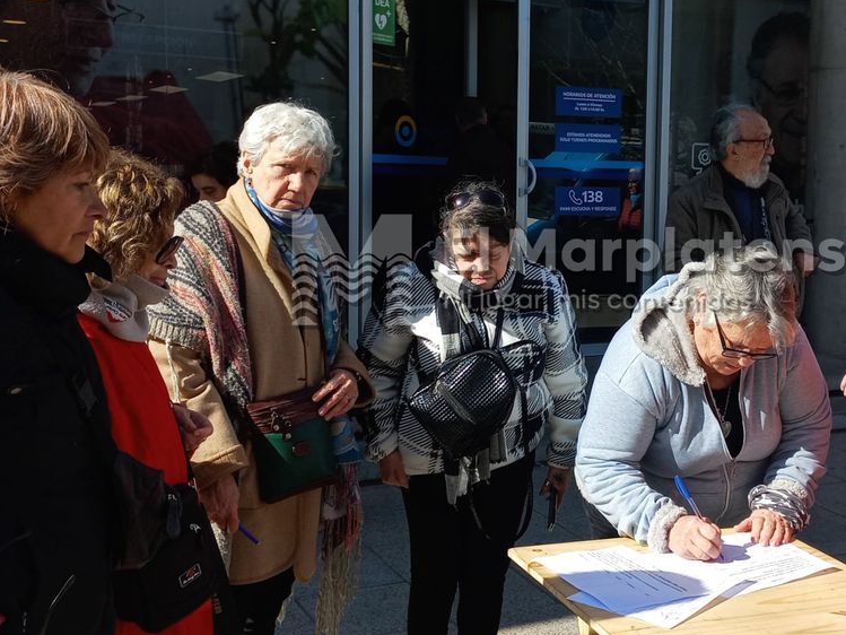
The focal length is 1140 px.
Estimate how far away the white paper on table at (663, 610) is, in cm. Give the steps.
Edge pixels: (571, 595), (724, 598)
True size ~ 29.8 cm
Apparent size = sqrt((724 - 571)**2 + (598 - 595)**2) = 153 px
Depth = focal length * true size / apparent size = 1140 * 29.8 / 153 = 222.0 cm
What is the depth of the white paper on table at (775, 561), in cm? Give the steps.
Edge pixels: (723, 592), (831, 565)
True size ~ 24.4 cm
Apparent size = sqrt((831 - 723)**2 + (592 - 565)**2) = 111 px
Depth = focal length * true size / apparent size = 1140 * 24.4 / 111 = 250.6 cm
